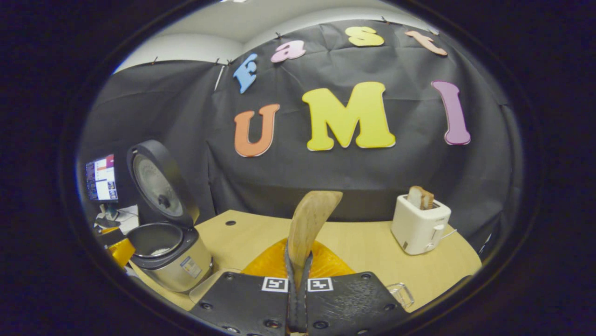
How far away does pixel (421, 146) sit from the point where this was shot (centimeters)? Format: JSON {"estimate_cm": 41.1}
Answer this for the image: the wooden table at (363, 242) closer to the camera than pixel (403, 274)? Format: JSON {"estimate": false}
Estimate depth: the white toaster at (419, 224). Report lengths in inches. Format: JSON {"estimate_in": 11.4}
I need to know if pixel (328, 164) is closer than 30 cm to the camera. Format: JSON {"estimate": false}
